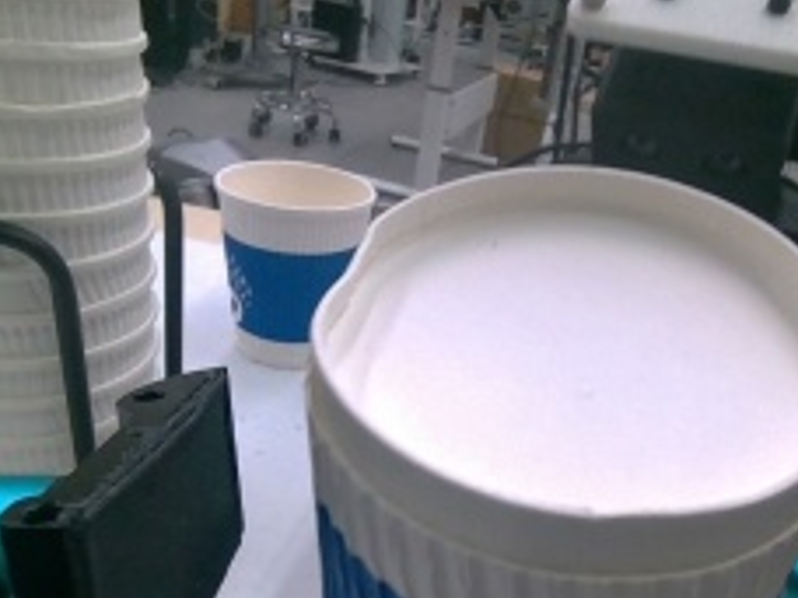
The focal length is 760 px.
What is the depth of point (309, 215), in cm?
36.0
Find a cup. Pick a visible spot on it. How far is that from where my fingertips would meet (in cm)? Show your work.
Where the fingertips would meet: at (529, 447), depth ≈ 11.2 cm
Cup: at (306, 215), depth ≈ 35.9 cm
Forward = object depth − fingertip depth = 35.9 − 11.2 = 24.7 cm
Right of the fingertips ≈ -8.2 cm
Down from the fingertips ≈ -9.5 cm
Total distance = √(forward² + right² + down²) = √(24.7² + (-8.2)² + (-9.5)²) = 27.7 cm
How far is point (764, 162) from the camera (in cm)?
15.8
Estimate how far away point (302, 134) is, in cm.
318.2
